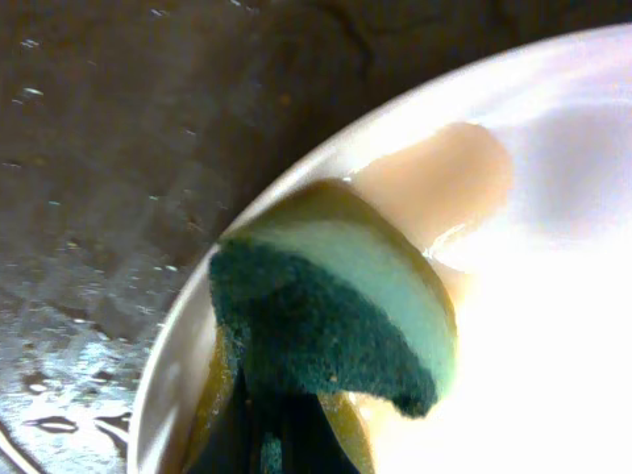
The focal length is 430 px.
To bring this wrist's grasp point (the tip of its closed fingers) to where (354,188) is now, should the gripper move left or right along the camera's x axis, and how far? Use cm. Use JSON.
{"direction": "right", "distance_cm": 1.7}

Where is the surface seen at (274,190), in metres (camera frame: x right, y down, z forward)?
(-0.008, -0.009, 0.085)

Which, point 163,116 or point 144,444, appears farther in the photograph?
point 144,444

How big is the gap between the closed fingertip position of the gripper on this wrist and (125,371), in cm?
3.9

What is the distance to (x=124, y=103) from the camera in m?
0.083

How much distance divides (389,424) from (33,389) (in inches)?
3.58

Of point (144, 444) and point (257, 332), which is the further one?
point (144, 444)

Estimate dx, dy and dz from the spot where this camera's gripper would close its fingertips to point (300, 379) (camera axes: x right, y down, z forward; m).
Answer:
(0.007, -0.007, -0.015)

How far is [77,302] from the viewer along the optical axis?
96 mm

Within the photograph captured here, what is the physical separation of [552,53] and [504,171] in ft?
0.072

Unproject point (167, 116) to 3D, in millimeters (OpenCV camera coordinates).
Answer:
(-30, -25, 85)

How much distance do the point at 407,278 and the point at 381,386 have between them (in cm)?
2.3

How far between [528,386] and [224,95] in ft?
0.317

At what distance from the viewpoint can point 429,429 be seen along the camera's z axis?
4.30 inches

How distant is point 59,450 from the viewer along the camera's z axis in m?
0.109

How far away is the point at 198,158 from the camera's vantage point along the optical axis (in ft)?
0.288

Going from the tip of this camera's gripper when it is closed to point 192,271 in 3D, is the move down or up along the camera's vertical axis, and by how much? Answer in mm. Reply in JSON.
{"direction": "up", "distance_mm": 26}

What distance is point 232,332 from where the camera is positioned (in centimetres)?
7.9

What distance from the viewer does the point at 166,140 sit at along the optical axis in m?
0.086

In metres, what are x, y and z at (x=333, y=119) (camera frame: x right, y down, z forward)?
(0.003, -0.023, 0.084)

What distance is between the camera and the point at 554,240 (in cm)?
9.4

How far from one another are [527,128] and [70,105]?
0.297 ft

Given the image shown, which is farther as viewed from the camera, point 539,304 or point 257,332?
point 539,304

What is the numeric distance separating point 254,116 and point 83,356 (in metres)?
0.072

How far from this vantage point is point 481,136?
0.086 m
